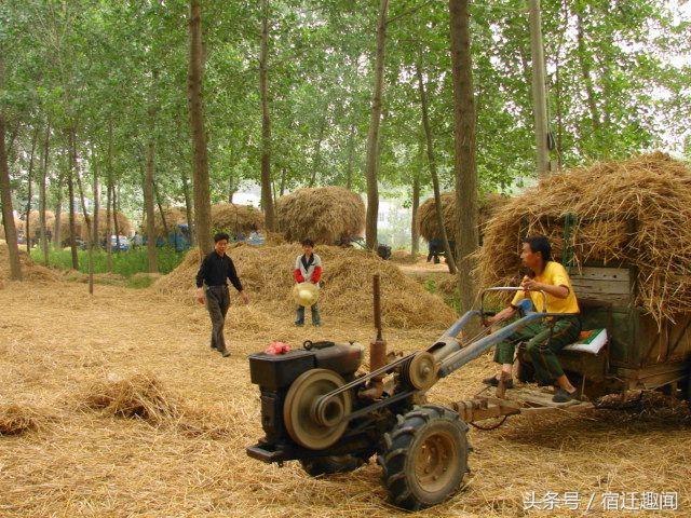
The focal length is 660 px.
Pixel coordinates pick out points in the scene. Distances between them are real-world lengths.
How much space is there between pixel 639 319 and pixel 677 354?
2.17ft

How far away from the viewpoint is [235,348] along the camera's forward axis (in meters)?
10.2

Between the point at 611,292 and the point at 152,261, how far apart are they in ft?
61.9

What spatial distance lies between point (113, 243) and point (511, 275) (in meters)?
42.4

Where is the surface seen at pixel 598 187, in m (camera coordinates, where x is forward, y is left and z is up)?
(5.88, -2.27, 0.64)

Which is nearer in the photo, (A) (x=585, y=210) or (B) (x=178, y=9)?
(A) (x=585, y=210)

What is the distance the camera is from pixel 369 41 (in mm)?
22500

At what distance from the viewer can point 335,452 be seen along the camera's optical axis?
13.6ft

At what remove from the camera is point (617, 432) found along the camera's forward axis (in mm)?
5695

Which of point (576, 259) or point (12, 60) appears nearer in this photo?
point (576, 259)

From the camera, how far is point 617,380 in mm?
5422

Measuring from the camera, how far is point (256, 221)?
30578mm

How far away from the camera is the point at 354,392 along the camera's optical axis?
4.27m

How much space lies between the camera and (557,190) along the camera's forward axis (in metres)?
6.23

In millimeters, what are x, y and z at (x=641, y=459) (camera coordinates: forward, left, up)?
(4922, -2224, -1503)

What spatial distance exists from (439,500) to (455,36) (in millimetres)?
6506

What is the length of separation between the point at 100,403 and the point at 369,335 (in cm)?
609

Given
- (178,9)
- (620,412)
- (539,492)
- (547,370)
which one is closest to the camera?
(539,492)

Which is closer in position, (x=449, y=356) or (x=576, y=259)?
(x=449, y=356)

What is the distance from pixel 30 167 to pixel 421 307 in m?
17.9

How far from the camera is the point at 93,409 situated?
246 inches

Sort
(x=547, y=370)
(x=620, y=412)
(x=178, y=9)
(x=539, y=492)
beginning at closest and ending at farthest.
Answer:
(x=539, y=492), (x=547, y=370), (x=620, y=412), (x=178, y=9)

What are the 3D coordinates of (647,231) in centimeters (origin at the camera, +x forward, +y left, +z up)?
(539, -248, 23)
